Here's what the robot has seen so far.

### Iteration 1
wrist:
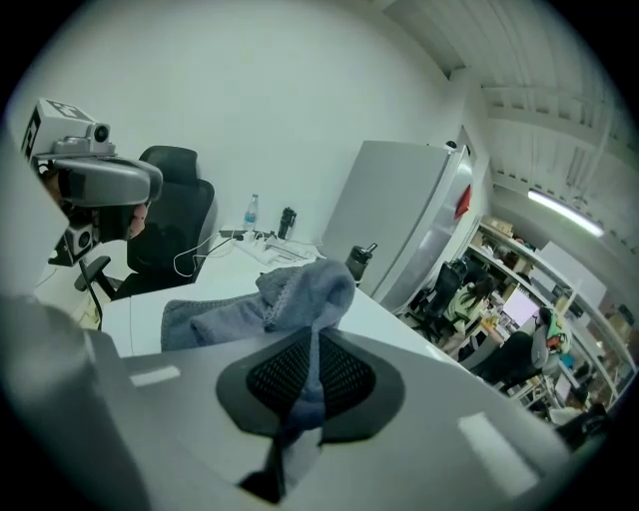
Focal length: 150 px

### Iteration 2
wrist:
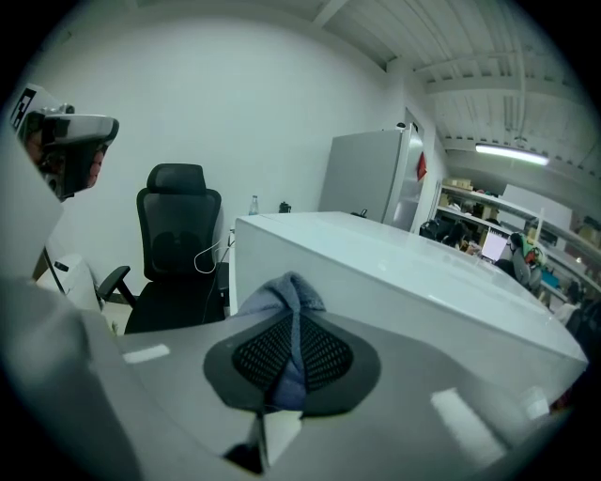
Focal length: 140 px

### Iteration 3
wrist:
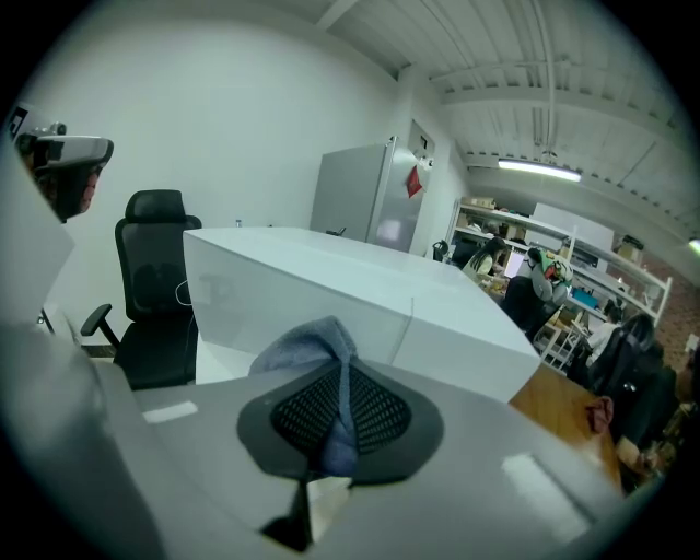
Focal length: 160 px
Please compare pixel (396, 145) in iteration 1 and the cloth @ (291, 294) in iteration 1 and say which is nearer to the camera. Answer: The cloth @ (291, 294) in iteration 1
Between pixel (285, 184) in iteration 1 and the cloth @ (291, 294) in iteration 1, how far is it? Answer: About 85.7 cm
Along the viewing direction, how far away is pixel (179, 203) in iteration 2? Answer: About 67.1 cm
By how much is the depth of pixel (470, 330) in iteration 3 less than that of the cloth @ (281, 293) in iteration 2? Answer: 3.3 cm
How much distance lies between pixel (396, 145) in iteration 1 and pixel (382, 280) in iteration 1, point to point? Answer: About 63.8 cm
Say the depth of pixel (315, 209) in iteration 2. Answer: About 116.4 cm
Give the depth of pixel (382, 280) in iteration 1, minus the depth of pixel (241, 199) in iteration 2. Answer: -28.0 cm
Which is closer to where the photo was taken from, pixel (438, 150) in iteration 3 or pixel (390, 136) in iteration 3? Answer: Pixel (390, 136) in iteration 3
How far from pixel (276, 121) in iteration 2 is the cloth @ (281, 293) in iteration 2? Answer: About 108.5 cm
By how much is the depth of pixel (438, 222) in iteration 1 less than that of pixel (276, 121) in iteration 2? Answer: 30.0 cm
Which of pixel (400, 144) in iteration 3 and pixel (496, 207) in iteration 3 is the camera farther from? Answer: Pixel (496, 207) in iteration 3
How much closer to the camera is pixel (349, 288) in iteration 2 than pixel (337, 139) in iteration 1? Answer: 68.9 cm
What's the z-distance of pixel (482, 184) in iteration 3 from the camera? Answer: About 241.3 cm
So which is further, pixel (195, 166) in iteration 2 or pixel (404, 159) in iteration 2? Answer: Pixel (195, 166) in iteration 2
